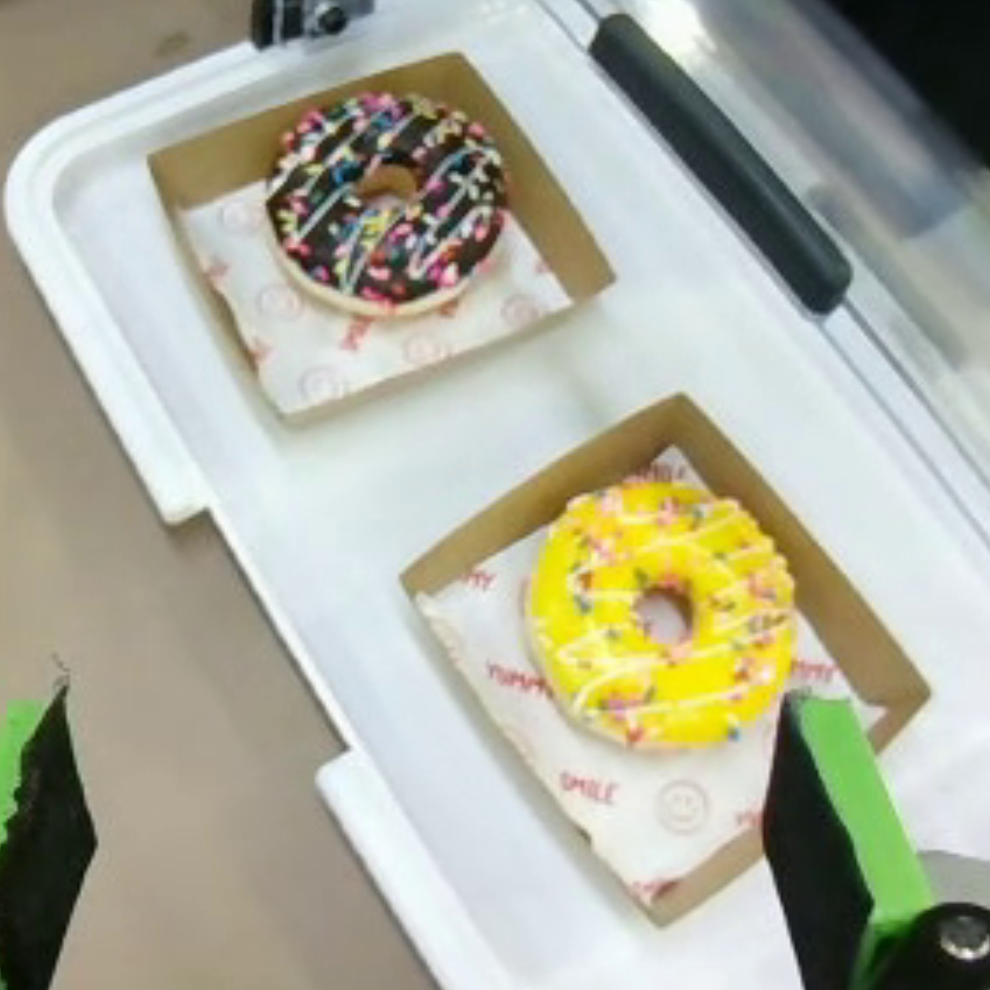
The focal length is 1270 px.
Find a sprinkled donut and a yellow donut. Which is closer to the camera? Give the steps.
Sprinkled donut: pixel (386, 190), depth ~ 48.0 cm
Yellow donut: pixel (634, 540), depth ~ 41.9 cm
Comparison: 41.9 < 48.0
Answer: yellow donut
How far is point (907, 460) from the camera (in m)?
0.478
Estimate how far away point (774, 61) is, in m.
0.329
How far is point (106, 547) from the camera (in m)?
0.444
